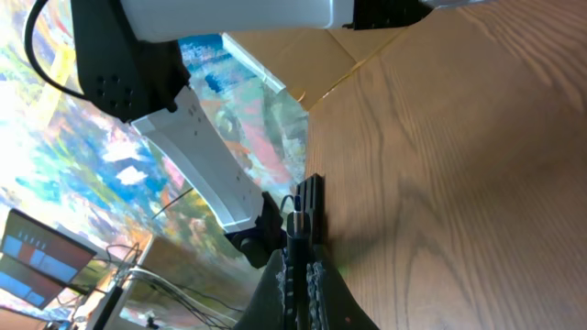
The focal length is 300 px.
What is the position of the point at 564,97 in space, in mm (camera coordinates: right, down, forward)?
(322, -78, 348)

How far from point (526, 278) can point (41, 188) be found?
1.740 meters

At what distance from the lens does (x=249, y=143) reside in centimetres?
107.7

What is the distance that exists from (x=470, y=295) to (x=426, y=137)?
0.252 meters

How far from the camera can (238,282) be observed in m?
1.706

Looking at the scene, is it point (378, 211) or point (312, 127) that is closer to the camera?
point (378, 211)

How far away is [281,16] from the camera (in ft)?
0.749

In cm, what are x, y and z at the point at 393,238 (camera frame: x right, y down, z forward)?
(14.3, 10.5, 41.3)

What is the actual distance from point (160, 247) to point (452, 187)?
5.014ft

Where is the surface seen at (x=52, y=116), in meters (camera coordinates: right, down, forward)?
(-0.877, -0.172, 1.087)

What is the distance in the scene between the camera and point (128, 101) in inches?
10.49

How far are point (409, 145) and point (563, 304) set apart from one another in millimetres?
295

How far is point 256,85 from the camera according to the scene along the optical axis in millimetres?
935

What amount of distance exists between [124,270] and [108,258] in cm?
15.5

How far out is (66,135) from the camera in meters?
1.137

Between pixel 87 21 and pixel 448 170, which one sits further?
pixel 448 170

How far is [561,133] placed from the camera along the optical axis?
32.7 centimetres

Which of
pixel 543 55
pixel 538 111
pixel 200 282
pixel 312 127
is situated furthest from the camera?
pixel 200 282

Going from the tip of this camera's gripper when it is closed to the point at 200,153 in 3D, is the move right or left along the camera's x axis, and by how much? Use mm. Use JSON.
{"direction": "left", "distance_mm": 101}

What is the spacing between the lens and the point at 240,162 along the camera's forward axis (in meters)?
1.138

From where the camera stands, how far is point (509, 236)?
0.306m

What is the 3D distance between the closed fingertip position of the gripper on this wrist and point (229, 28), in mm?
210

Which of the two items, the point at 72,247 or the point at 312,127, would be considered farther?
the point at 72,247

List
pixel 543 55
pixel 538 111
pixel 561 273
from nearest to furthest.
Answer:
pixel 561 273 < pixel 538 111 < pixel 543 55

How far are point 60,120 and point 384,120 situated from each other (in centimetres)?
115.7

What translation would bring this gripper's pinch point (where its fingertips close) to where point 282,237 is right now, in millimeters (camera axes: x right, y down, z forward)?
(-13, 80, 363)

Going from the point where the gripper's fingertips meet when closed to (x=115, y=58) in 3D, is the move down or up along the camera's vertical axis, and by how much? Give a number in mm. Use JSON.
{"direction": "up", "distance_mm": 120}
